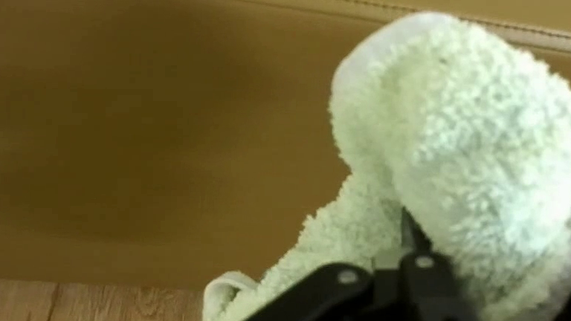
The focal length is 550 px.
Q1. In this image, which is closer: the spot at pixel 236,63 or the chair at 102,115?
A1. The spot at pixel 236,63 is the nearer one.

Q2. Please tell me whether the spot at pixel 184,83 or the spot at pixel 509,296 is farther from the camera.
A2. The spot at pixel 184,83 is more distant.

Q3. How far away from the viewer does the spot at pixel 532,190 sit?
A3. I'd say 11.9 cm.

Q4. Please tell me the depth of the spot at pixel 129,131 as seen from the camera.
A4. I'd say 33.1 cm.

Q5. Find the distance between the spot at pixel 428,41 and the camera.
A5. 13.3 cm from the camera.

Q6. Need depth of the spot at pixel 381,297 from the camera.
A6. Somewhere near 12.0 cm.

